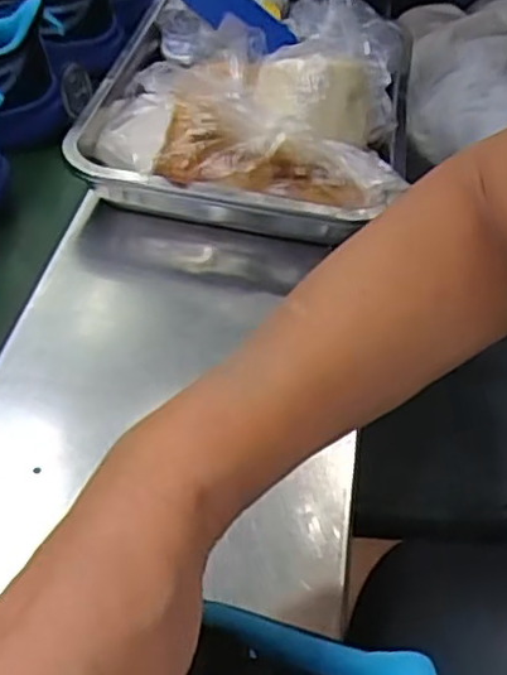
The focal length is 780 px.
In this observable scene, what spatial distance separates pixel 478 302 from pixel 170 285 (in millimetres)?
345

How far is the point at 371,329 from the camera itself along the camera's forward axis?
0.906ft

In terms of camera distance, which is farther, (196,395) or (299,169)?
(299,169)

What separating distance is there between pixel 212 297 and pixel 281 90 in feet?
0.554

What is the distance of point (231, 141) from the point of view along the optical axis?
22.56 inches

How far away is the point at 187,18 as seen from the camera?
2.337 feet

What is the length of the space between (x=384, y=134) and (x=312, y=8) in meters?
0.167

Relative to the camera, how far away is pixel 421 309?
289mm

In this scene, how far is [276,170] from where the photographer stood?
56.9cm

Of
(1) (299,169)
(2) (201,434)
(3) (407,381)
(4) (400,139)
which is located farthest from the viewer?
(4) (400,139)

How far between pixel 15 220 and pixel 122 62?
0.194 meters

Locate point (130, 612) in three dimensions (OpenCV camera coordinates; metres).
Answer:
(-0.033, 0.075, 0.214)

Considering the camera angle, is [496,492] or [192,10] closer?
[192,10]

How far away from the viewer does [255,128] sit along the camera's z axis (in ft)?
1.908

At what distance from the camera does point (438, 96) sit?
0.956 metres

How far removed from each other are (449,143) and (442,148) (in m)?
0.011

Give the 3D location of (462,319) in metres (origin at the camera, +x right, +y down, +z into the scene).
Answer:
(0.082, -0.007, 0.301)

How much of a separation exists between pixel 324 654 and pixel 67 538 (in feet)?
0.411

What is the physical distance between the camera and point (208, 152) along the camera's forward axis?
571 mm

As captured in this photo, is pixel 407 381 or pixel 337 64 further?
pixel 337 64

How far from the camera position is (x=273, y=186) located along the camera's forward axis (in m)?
0.574

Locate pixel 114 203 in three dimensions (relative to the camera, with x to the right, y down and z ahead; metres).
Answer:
(-0.110, -0.106, 0.622)

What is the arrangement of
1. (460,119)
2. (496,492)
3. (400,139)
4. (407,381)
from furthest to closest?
(496,492)
(460,119)
(400,139)
(407,381)
